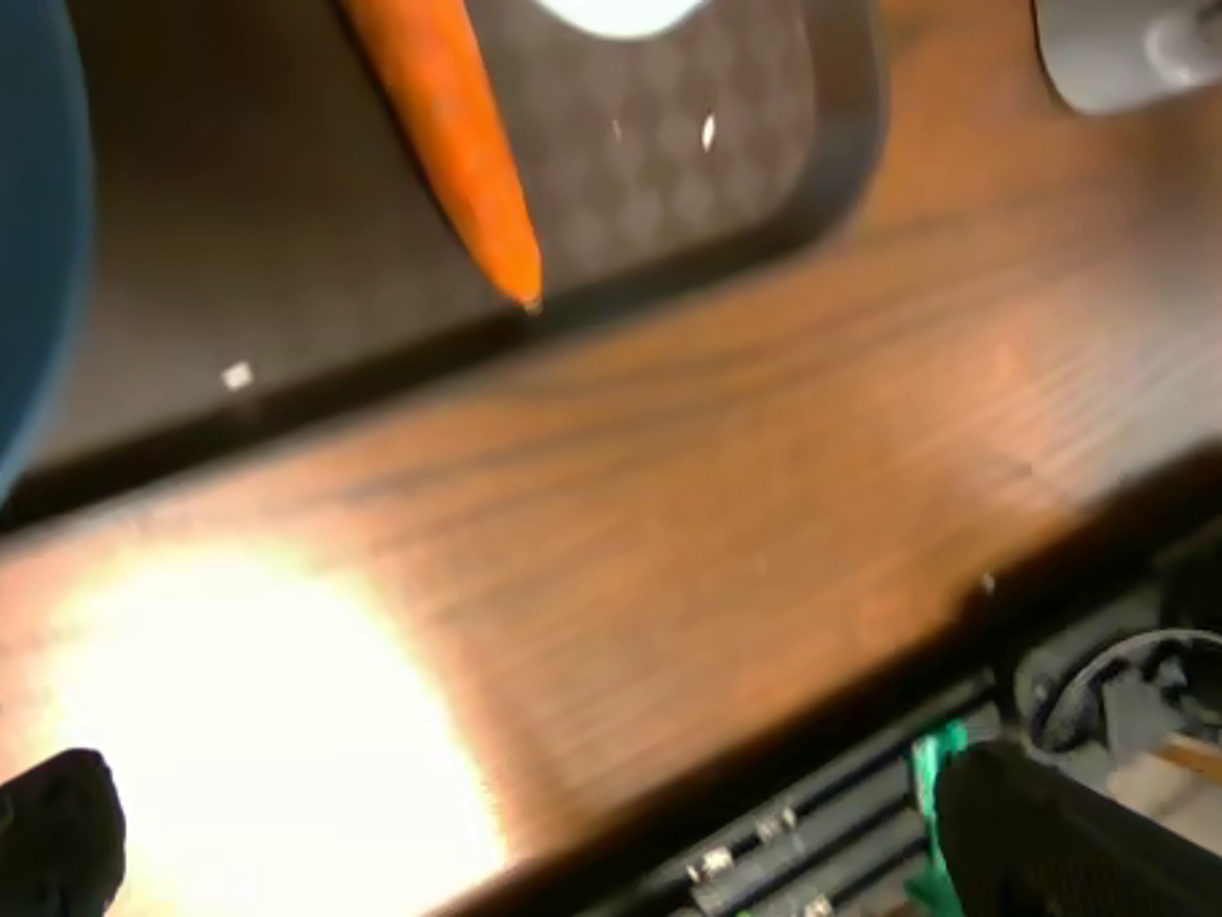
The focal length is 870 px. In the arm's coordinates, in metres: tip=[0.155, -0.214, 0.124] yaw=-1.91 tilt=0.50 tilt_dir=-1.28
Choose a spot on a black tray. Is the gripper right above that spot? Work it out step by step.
Black tray: at (293, 298)
Spot straight below the gripper: (300, 533)
Gap right in the picture ≈ 0.000 m
Gap up in the picture ≈ 0.057 m
Picture right, in the arm's axes = (cos(yaw), sin(yaw)) = (cos(-1.91), sin(-1.91)) = (-0.333, -0.943)
Picture up, in the arm's axes = (-sin(yaw), cos(yaw)) = (0.943, -0.333)
Move = gap right · picture right + gap up · picture up = 0.000 · (-0.333, -0.943) + 0.057 · (0.943, -0.333) = (0.054, -0.019) m
New position = tip + move = (0.155, -0.214) + (0.054, -0.019) = (0.209, -0.233) m
Distance to move = √(0.054² + (-0.019)²) = 0.057 m
Lined up (within 0.02 m)? 0.057 ≥ 0.02, so no
